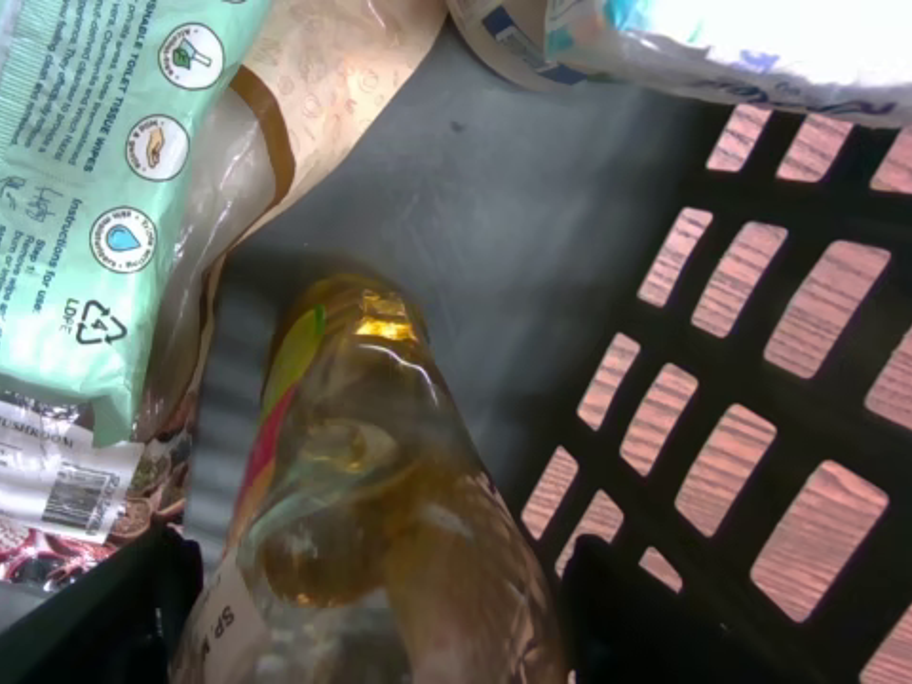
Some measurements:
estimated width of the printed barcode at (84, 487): 1.3 cm.
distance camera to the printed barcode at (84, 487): 15.9 cm.
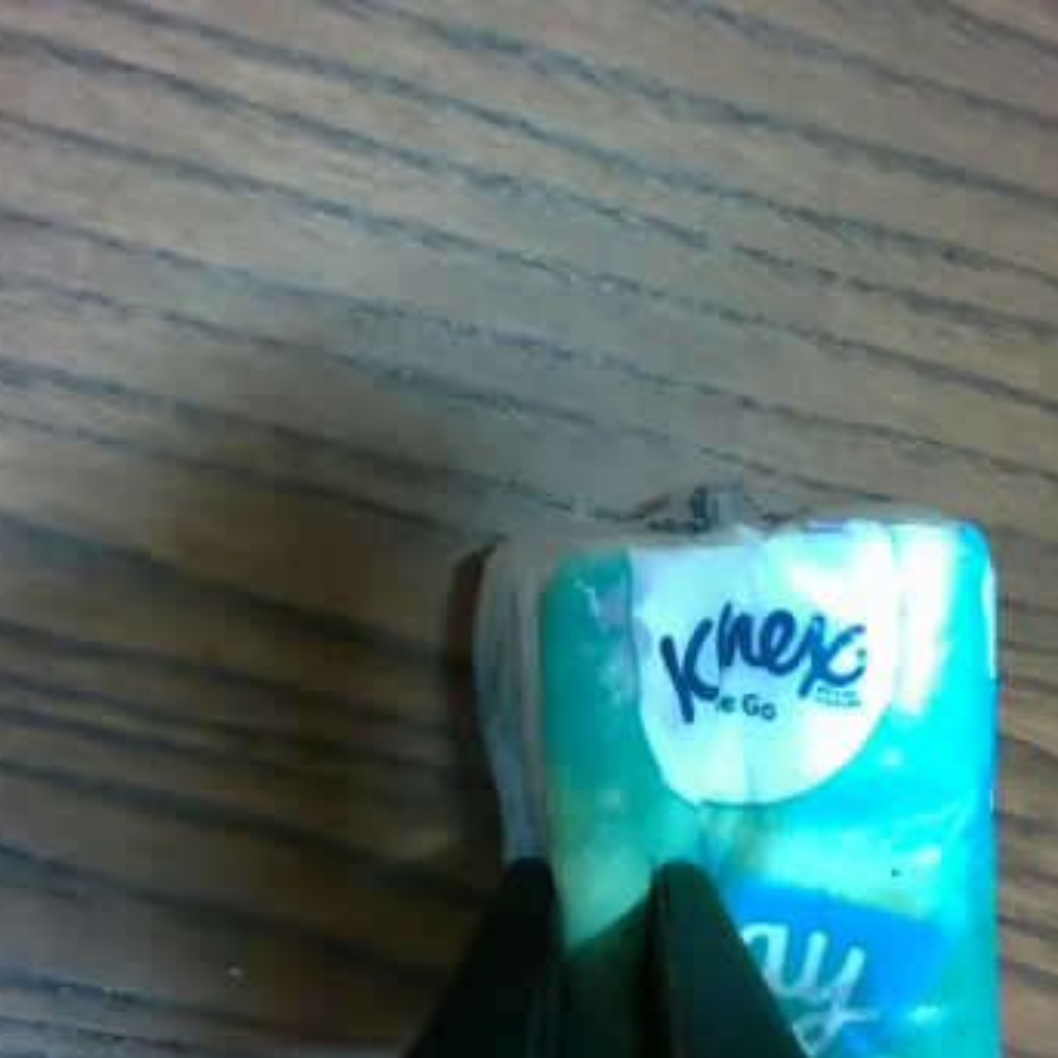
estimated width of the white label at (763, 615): 2.3 cm.
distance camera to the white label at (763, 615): 8.4 cm.
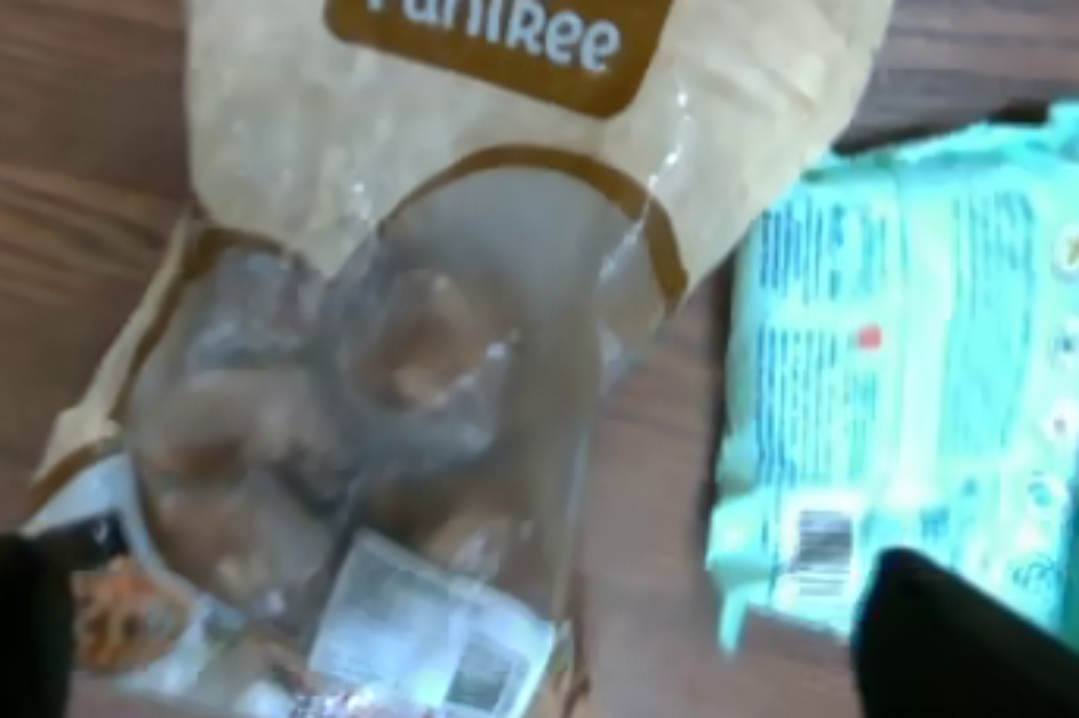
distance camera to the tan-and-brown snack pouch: 20.0 cm.
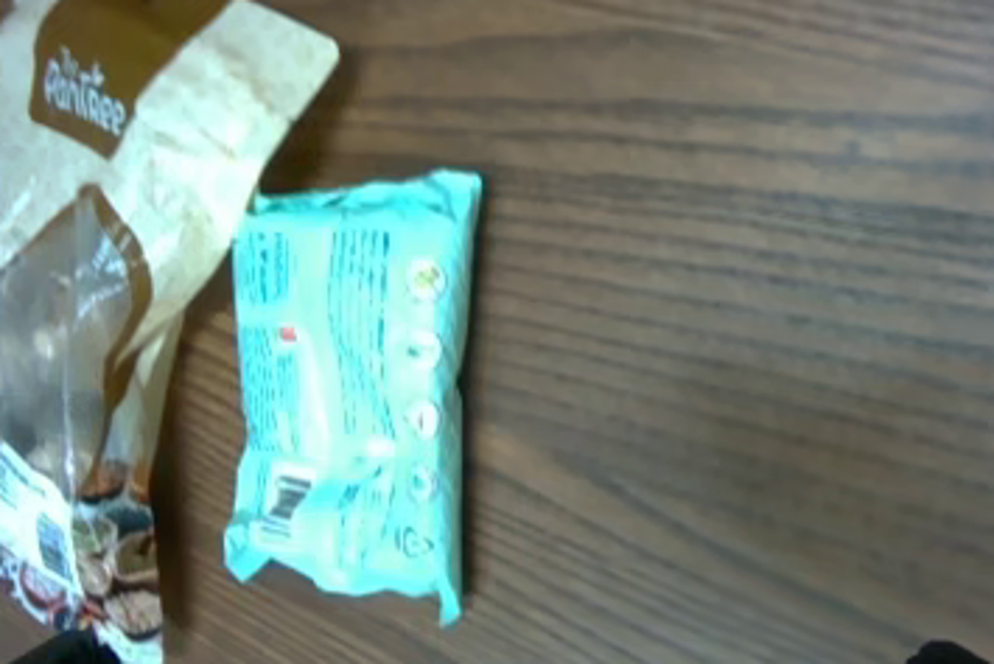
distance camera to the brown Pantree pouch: 26.6 cm.
